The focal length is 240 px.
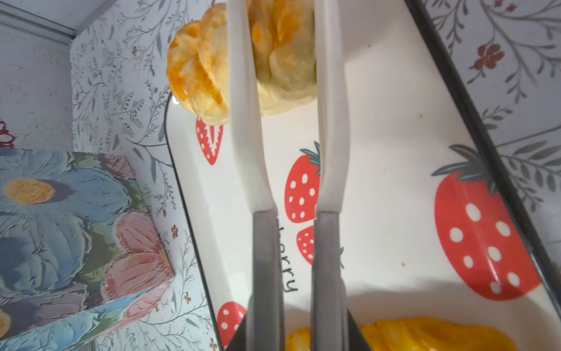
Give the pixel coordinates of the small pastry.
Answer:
(200, 63)

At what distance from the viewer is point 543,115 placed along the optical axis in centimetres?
10.9

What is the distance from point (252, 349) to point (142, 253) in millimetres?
308

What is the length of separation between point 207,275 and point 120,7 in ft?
1.345

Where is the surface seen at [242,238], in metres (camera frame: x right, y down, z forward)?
(-0.036, 0.059, 0.238)

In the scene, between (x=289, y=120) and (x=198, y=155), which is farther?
(x=198, y=155)

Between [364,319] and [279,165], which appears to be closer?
[364,319]

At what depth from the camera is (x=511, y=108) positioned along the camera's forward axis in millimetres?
117

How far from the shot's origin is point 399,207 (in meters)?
0.148

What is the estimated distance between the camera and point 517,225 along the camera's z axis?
104mm

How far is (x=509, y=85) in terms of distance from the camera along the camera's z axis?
4.61 inches

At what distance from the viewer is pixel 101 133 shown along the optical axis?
461mm

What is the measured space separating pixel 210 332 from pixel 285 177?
204mm

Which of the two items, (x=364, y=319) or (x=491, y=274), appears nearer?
(x=491, y=274)

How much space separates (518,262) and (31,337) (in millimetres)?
371

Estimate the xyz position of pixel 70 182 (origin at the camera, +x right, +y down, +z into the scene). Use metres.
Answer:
(-0.256, 0.009, 0.313)

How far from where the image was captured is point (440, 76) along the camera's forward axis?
0.433 feet

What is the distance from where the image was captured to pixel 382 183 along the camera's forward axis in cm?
15.5
